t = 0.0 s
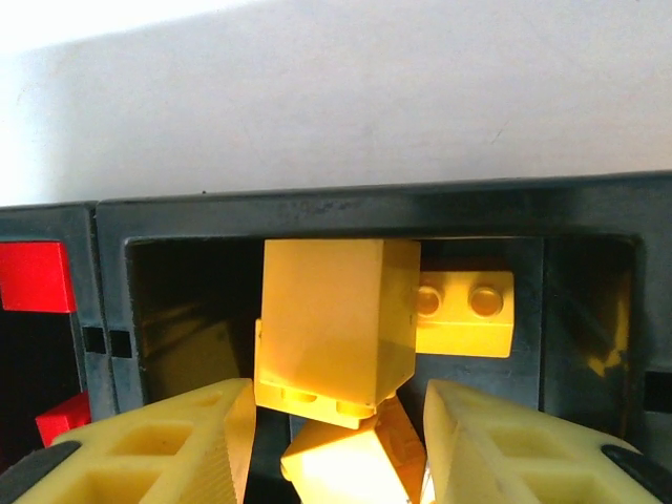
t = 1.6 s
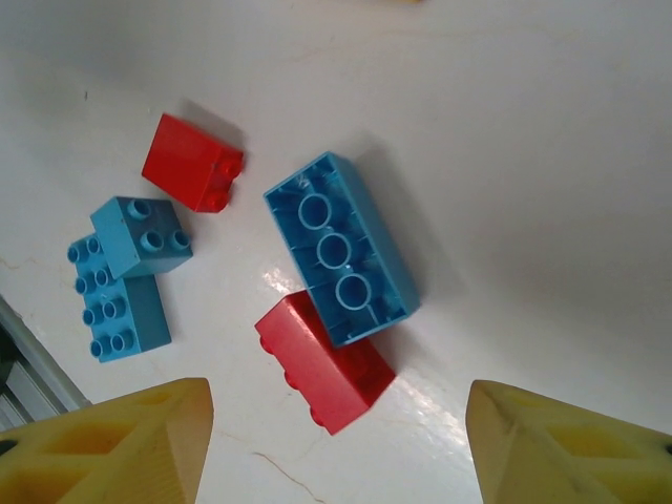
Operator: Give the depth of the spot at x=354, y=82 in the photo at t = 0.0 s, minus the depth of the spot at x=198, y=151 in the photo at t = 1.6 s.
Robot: -2.8cm
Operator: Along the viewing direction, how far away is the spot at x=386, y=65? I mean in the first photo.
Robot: 14.5cm
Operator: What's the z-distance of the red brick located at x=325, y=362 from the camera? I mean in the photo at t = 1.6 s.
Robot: 14.1cm
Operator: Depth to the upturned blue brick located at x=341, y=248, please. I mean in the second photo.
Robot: 14.9cm
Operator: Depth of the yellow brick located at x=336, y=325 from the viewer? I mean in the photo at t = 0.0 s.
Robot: 9.7cm
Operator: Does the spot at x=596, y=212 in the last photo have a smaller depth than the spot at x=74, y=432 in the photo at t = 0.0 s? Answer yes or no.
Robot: no
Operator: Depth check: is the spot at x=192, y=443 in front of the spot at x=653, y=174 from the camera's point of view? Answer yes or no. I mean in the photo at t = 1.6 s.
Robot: yes
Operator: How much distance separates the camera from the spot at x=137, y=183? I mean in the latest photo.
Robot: 21.5cm
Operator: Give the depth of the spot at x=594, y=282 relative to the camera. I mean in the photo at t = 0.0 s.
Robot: 8.9cm
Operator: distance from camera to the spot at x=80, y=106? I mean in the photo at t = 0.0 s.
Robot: 19.1cm
